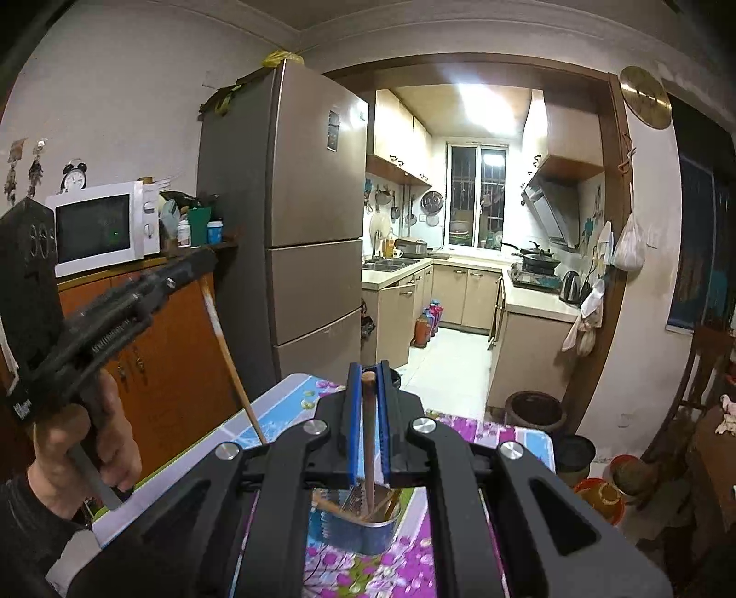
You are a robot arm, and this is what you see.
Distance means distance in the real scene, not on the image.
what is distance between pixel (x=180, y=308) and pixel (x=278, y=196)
around 51.4 cm
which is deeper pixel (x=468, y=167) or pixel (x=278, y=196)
pixel (x=468, y=167)
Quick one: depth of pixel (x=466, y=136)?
around 287.1 cm
